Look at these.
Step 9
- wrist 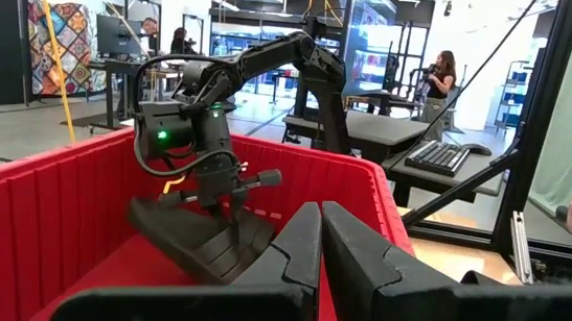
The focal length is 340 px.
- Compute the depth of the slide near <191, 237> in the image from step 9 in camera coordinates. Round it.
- Looking through the camera, the slide near <191, 237> in the image from step 9 is about 19 inches away.
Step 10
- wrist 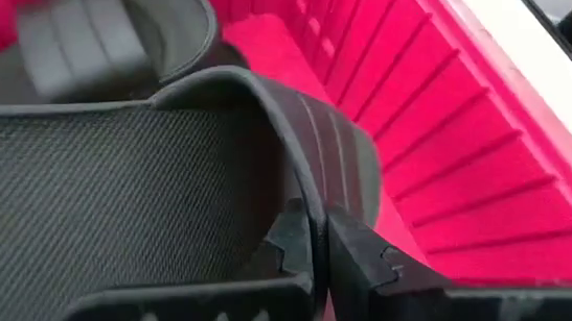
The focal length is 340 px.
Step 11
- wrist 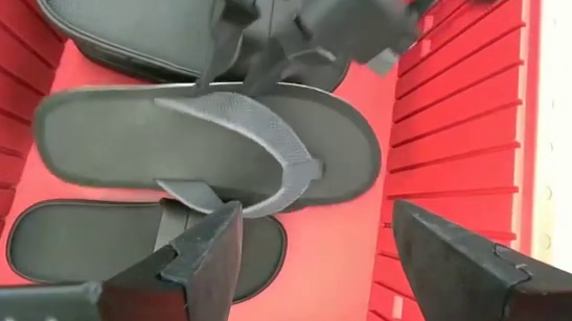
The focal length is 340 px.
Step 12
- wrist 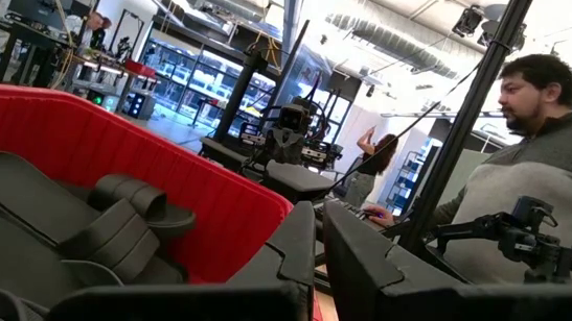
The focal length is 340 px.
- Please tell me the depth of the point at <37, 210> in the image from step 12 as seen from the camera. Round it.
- The scene depth at the point at <37, 210> in the image from step 12 is 15 inches.
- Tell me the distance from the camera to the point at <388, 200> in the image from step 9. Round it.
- The camera is separated from the point at <388, 200> in the image from step 9 by 17 inches.
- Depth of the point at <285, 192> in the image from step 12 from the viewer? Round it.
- The distance from the camera to the point at <285, 192> in the image from step 12 is 47 inches.
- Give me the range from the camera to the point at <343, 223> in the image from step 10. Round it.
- The range from the camera to the point at <343, 223> in the image from step 10 is 3 inches.
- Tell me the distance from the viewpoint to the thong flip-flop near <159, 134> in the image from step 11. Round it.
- The distance from the camera to the thong flip-flop near <159, 134> in the image from step 11 is 11 inches.
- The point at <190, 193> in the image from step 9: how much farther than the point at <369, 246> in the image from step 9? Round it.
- The point at <190, 193> in the image from step 9 is farther from the camera than the point at <369, 246> in the image from step 9 by 17 inches.
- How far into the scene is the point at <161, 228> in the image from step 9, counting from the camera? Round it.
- The distance between the camera and the point at <161, 228> in the image from step 9 comes out to 18 inches.
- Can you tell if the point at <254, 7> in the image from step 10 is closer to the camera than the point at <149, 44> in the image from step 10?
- no
